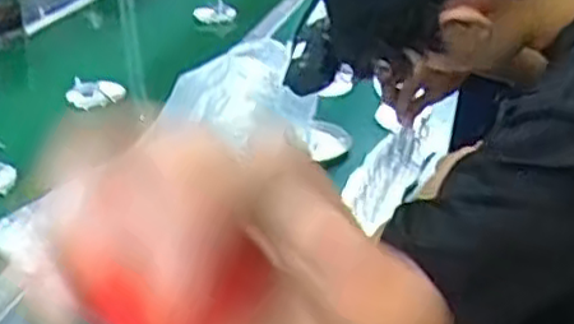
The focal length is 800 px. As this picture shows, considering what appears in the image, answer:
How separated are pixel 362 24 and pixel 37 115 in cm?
102.7

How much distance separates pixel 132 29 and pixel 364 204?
3.600ft

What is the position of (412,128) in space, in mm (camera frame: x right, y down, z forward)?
(161, -43, 1022)

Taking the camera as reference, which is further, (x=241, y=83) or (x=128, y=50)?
(x=128, y=50)

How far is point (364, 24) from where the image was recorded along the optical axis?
0.72 meters

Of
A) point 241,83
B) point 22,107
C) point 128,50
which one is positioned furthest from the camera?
point 128,50

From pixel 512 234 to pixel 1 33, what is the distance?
1.09m

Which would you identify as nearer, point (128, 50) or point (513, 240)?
point (513, 240)

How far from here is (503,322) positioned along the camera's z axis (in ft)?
2.42

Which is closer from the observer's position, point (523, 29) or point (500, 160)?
point (500, 160)

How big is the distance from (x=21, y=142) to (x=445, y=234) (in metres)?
1.13

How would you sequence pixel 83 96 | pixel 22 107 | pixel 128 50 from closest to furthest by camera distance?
pixel 83 96 < pixel 22 107 < pixel 128 50

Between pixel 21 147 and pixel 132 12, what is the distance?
0.46 metres

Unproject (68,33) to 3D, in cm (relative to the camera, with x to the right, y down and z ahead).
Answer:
(-49.9, -29.2, 183.6)

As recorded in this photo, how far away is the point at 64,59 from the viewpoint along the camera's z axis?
73.20 inches

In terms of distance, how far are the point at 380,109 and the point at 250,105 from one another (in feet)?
1.04

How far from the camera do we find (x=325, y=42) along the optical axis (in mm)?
787

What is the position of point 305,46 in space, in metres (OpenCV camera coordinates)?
(0.019, -0.116, 0.802)

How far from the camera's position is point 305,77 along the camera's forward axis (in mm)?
802

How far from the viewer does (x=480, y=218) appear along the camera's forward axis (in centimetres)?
63.9

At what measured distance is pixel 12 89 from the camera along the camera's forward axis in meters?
1.48

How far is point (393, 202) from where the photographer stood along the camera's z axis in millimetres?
895

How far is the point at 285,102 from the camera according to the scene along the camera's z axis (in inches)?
32.12
